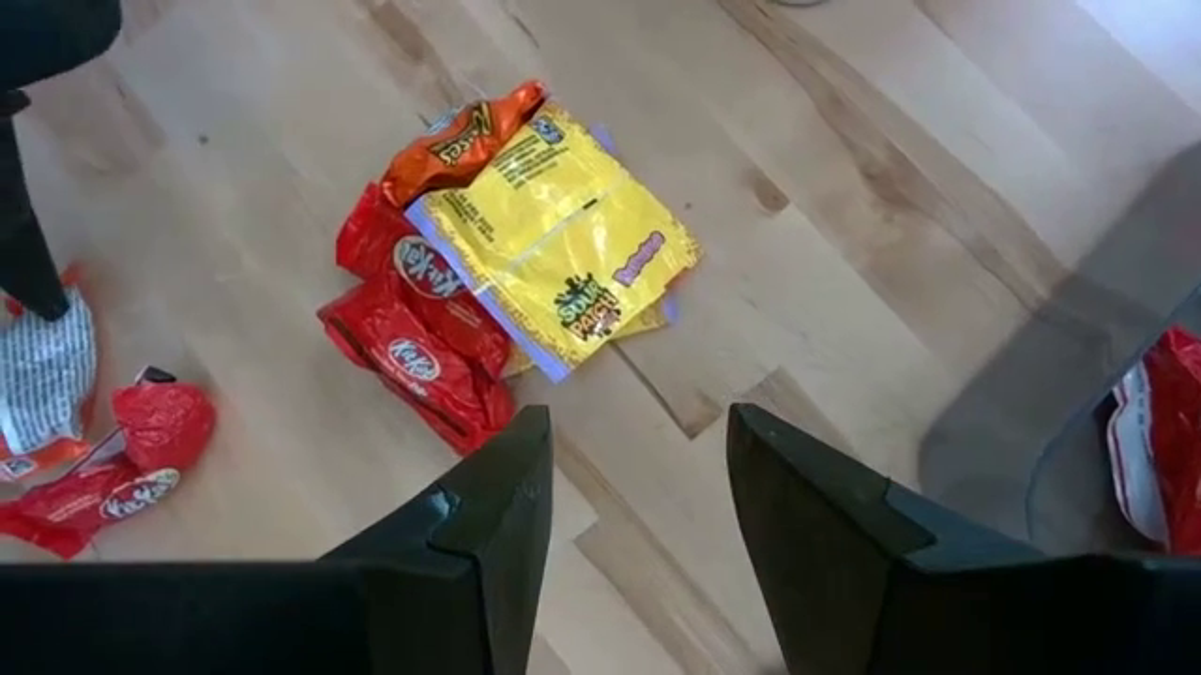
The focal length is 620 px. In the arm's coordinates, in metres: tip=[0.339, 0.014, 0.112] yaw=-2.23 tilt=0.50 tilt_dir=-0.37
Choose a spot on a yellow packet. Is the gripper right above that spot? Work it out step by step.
Yellow packet: at (560, 240)
Spot straight below the gripper: (676, 422)
Offset right in the picture ≈ -0.039 m
Offset up in the picture ≈ 0.063 m
Picture right, in the arm's axes = (cos(yaw), sin(yaw)) = (cos(-2.23), sin(-2.23)) = (-0.612, -0.790)
Picture up, in the arm's axes = (-sin(yaw), cos(yaw)) = (0.790, -0.612)
Move = offset right * picture right + offset up * picture up = -0.039 * (-0.612, -0.790) + 0.063 * (0.790, -0.612) = (0.074, -0.008) m
Target = tip + move = (0.339, 0.014) + (0.074, -0.008) = (0.413, 0.006) m
Length of the move = sqrt(0.074^2 + (-0.008)^2) = 0.074 m
Lined up (within 0.02 m)? 0.074 >= 0.02, so no
